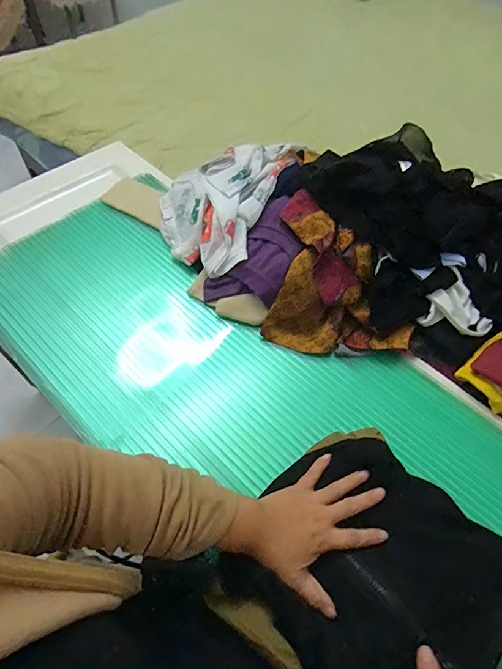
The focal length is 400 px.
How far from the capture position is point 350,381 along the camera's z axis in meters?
0.623

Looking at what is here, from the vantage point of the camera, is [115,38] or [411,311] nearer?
[411,311]

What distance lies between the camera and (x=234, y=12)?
1277 millimetres

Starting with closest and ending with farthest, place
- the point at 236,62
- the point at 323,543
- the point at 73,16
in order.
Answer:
the point at 323,543
the point at 236,62
the point at 73,16

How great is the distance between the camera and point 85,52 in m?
1.115

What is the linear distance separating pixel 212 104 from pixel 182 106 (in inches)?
3.14

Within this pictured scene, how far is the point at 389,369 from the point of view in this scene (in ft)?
2.025

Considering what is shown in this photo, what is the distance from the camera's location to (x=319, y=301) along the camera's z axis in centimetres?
60.9

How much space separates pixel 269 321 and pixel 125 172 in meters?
0.510

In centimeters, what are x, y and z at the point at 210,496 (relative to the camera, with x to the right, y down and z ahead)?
(-3.9, 16.0, 39.5)

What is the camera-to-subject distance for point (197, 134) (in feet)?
3.378

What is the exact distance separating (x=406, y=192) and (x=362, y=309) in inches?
7.22

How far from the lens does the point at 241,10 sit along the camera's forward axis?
4.230 feet

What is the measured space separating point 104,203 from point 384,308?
1.802 feet

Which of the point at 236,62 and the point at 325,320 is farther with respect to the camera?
the point at 236,62

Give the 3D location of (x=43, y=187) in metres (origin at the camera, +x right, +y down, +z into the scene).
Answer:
(-0.422, -0.300, 0.820)

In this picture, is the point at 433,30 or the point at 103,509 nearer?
the point at 103,509

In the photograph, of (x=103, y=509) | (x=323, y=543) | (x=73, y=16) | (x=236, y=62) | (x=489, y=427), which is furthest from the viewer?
(x=73, y=16)

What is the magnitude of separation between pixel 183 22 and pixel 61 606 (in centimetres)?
144.8

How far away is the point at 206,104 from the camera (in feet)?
3.507

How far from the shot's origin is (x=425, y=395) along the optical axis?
23.94 inches

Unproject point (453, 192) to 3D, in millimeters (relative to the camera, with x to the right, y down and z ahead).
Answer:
(322, -225, 639)

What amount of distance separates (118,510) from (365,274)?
0.447m
